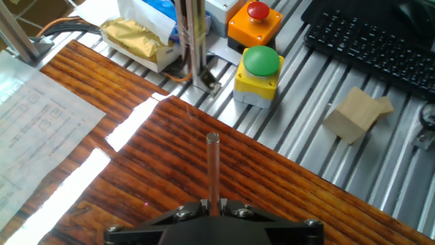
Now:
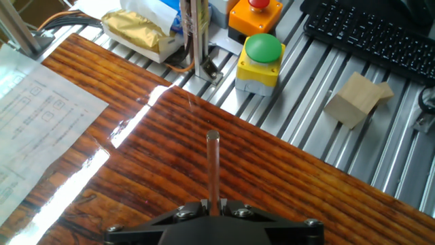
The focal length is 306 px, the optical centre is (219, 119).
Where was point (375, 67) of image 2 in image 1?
[376, 80]
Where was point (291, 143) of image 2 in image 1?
[289, 157]
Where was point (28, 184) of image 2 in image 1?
[23, 194]
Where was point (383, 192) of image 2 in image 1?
[380, 210]
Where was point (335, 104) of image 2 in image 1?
[334, 119]
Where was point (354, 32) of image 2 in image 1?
[355, 44]
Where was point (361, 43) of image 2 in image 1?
[362, 55]
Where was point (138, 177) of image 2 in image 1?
[133, 190]
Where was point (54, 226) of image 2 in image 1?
[48, 237]
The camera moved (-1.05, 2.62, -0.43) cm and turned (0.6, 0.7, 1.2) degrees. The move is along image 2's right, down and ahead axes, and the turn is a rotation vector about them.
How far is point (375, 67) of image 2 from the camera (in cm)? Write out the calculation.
Same point in image 1: (376, 80)
Lens distortion: small
Without the rotation = (376, 80) rotated by (-0.6, -0.7, -1.2) degrees = (370, 80)
Disparity in y = 80 - 67 = 13 px
Pixels from centre = 80 - 119 = -39 px
Depth = (focal length * move down - pixels from centre * move ahead) / disparity = (306 * 2.62 - (-39) * (-0.43)) / 13 = (801.72 - 16.77) / 13 = 784.95 / 13 = 60.4 cm
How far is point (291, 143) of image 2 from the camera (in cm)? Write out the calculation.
Same point in image 1: (289, 157)
Lens distortion: small
Without the rotation = (289, 157) rotated by (-0.6, -0.7, -1.2) degrees = (286, 159)
Disparity in y = 159 - 143 = 16 px
Pixels from centre = 159 - 119 = 40 px
Depth = (focal length * move down - pixels from centre * move ahead) / disparity = (306 * 2.62 - 40 * (-0.43)) / 16 = (801.72 - (-17.2)) / 16 = 818.92 / 16 = 51.2 cm
